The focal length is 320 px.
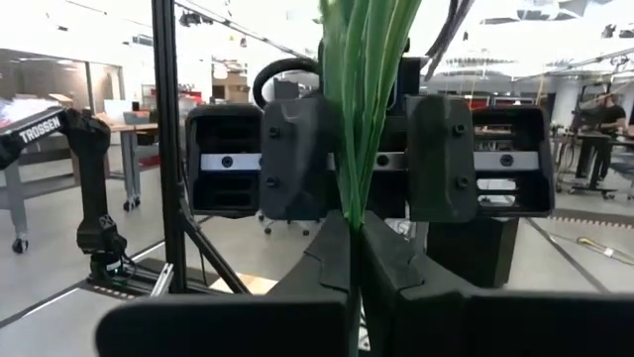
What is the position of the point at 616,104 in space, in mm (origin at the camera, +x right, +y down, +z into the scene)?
(3903, -919, 4084)

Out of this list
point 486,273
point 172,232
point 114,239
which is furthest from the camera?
point 486,273

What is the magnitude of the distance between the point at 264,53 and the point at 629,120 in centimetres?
502.9

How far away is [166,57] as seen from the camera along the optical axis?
62.4 cm

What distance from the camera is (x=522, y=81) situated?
4524 mm

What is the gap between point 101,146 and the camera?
76.0 cm

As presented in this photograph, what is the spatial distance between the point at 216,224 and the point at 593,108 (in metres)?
5.138

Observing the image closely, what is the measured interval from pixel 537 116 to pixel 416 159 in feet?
0.212

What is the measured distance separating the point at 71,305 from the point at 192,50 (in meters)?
3.623

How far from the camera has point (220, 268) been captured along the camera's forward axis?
688 millimetres

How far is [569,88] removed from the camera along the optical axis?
440.5 cm

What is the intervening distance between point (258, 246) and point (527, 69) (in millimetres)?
4345

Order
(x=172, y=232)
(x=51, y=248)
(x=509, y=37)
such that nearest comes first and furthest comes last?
(x=172, y=232) < (x=51, y=248) < (x=509, y=37)

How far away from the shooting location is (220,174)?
15.2 cm

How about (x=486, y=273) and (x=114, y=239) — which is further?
(x=486, y=273)

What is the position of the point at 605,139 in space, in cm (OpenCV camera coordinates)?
(385.6, -48.3, 418.2)

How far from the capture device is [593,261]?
284.5cm

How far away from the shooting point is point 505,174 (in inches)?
5.82

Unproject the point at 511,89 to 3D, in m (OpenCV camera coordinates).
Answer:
(2.842, -1.242, 4.570)

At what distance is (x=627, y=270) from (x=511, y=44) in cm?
315.6

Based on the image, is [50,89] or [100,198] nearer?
[100,198]

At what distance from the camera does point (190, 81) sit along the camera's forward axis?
4.635 meters

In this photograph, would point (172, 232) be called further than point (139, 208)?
No
